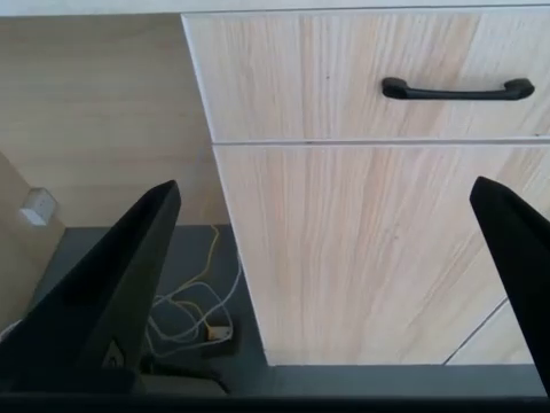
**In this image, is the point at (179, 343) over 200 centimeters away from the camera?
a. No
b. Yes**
a

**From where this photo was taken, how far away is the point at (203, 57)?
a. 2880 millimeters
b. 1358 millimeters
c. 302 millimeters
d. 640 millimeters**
c

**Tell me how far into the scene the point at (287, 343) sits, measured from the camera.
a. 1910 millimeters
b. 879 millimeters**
b

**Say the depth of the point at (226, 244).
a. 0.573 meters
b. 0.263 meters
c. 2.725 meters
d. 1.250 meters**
d

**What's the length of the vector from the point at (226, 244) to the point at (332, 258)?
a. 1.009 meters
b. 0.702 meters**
b

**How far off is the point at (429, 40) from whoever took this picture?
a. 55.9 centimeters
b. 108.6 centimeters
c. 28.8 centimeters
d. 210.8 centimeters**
c

